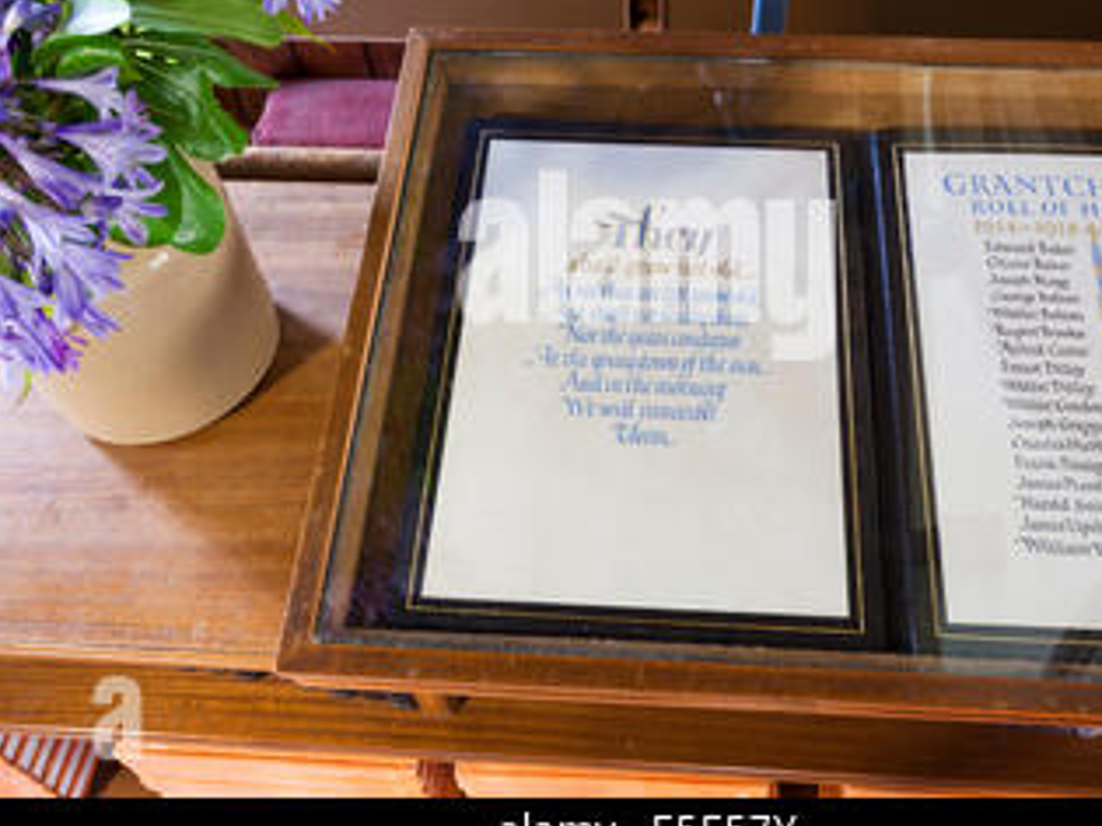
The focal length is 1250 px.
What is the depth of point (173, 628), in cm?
88.4
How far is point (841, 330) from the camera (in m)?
0.91
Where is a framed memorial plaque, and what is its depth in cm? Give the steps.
Position in the image: (641, 393)
Endpoints: (592, 631), (690, 134)
Size in pixels = sqrt((690 - 592)^2 + (631 - 134)^2) = 507 px
Actual size ≈ 35.5 cm
Depth = focal length * actual size / size in pixels = 1250 * 35.5 / 507 = 87.5 cm
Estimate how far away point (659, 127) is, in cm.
100.9
